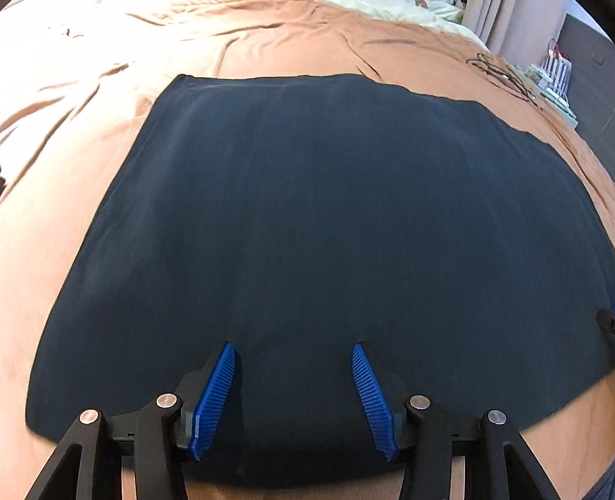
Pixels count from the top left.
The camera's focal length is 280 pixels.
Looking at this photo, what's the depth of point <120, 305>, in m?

About 0.114 m.

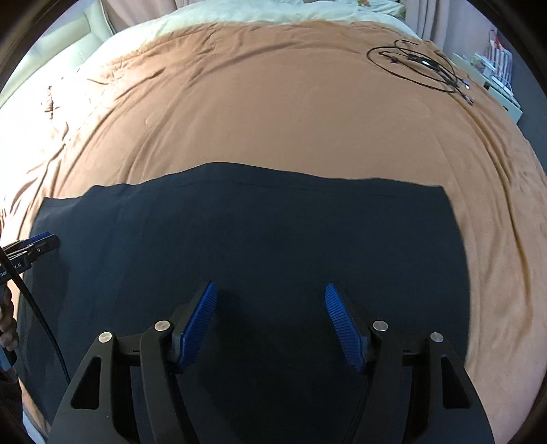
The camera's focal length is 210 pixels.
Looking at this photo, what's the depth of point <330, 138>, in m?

About 0.186 m.

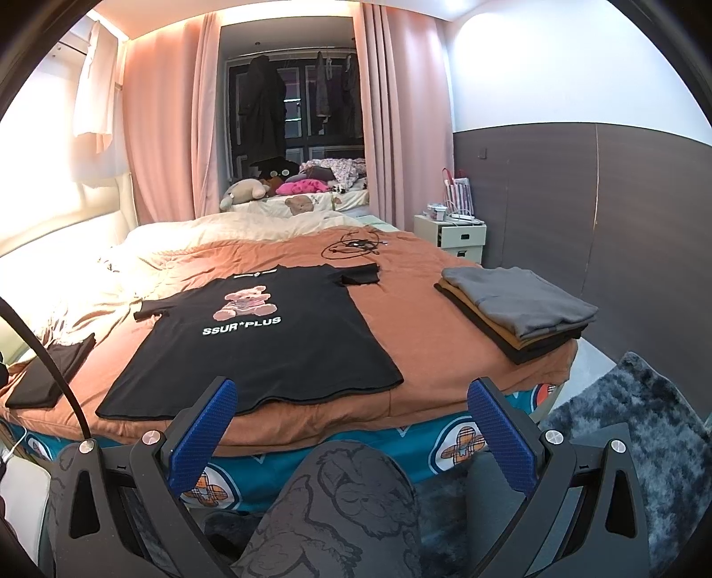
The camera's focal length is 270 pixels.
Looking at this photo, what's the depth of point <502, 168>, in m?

About 1.548 m.

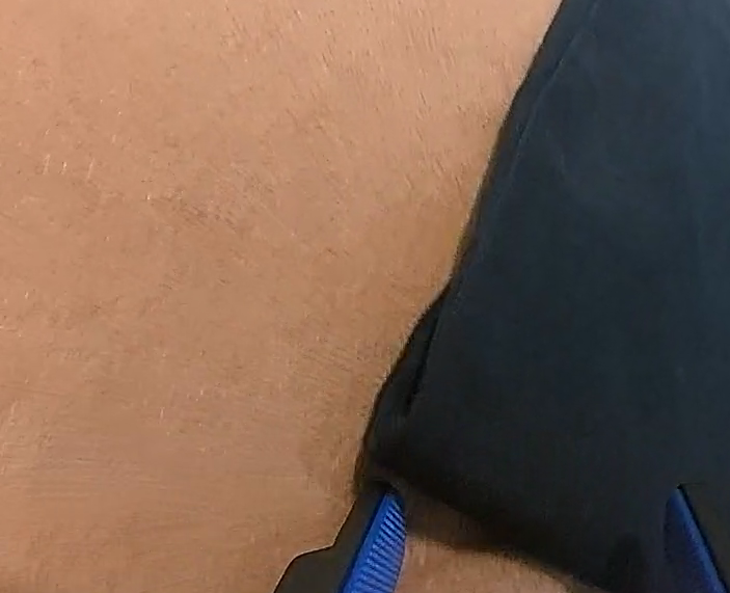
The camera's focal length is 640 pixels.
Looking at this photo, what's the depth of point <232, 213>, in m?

About 0.132 m.

